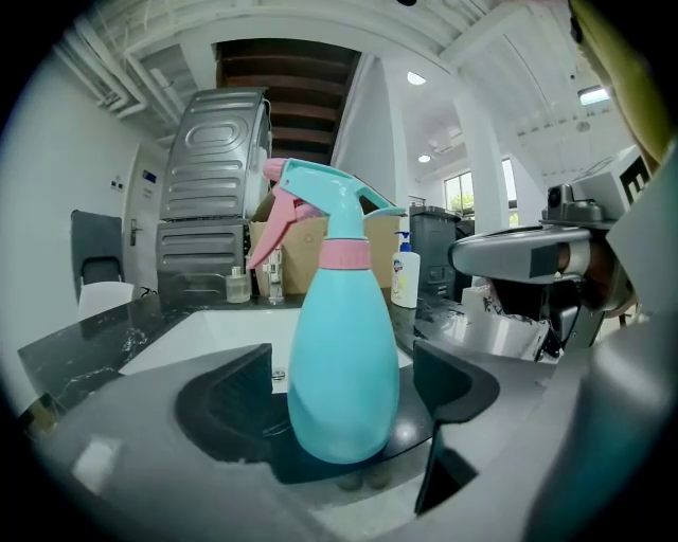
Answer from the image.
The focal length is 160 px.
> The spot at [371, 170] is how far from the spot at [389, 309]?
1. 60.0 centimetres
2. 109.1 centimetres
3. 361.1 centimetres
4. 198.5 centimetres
2. 109.1 centimetres
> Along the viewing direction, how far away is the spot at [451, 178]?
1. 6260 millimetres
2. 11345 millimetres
1. 6260 millimetres
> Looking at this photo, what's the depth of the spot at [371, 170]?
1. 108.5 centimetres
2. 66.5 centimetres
1. 108.5 centimetres
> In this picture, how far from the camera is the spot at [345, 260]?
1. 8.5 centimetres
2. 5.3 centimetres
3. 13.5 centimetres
1. 8.5 centimetres
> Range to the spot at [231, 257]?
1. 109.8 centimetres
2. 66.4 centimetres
2. 66.4 centimetres
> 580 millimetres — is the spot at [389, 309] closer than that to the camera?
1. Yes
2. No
1. Yes
